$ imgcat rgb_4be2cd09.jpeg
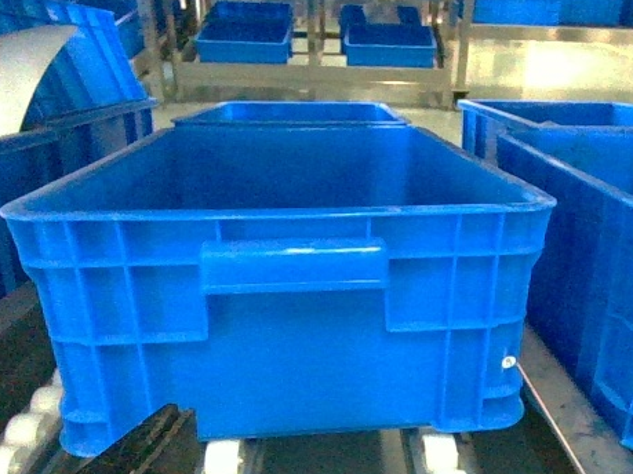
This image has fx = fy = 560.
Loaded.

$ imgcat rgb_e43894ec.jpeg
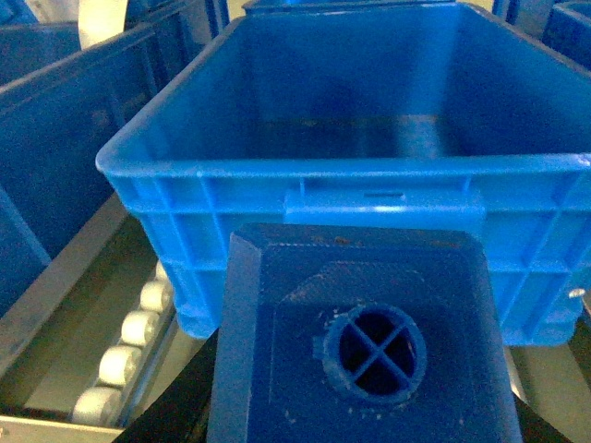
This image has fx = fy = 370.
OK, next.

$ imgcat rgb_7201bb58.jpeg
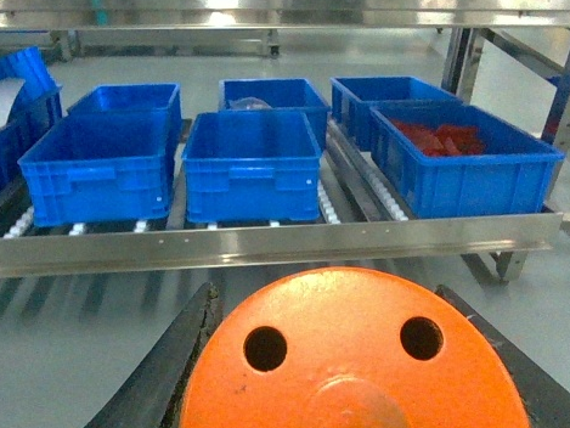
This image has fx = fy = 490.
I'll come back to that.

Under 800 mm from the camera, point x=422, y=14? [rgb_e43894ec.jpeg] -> yes
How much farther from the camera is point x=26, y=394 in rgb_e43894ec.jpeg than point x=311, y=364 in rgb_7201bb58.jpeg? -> 214 mm
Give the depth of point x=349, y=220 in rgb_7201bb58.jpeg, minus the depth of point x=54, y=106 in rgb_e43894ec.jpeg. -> 901 mm
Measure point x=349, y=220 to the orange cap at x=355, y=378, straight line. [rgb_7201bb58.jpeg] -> approx. 1205 mm
